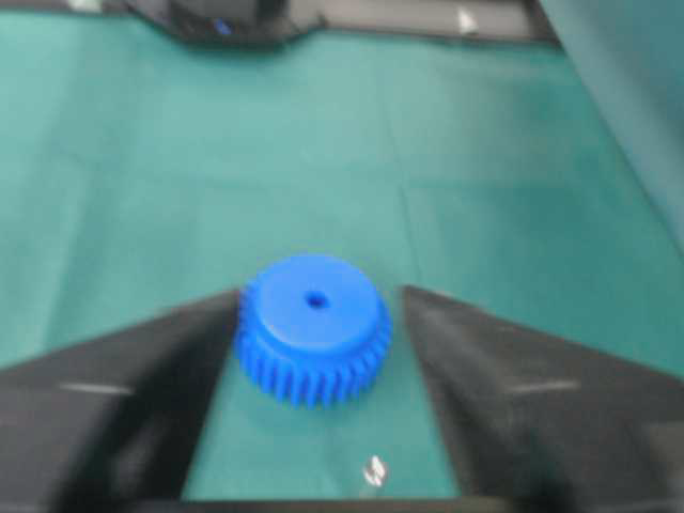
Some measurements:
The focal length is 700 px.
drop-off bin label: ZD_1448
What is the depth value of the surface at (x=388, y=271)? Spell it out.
nineteen inches
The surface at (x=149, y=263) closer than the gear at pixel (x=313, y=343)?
no
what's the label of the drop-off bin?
ZD_1448
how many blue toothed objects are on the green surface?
just one
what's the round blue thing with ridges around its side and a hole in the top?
a gear
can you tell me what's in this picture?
a blue gear sits on a green surface between two blurry dark gripper fingers, with a dark object at the top edge.
